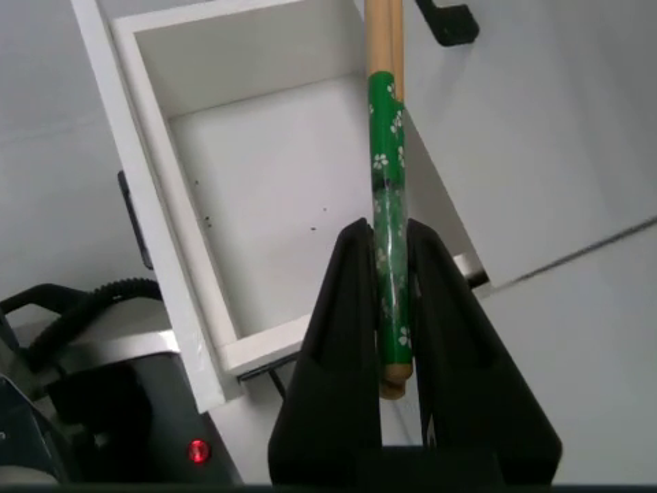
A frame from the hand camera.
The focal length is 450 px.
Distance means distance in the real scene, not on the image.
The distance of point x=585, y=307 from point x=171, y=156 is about 325 mm.
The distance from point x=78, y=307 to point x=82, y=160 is 432 mm.
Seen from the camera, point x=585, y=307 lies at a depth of 238 mm.
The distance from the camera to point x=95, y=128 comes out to 925 mm.
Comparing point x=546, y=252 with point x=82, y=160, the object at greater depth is point x=82, y=160.
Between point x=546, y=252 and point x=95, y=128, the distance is 934 mm.
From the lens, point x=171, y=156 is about 377 mm away.
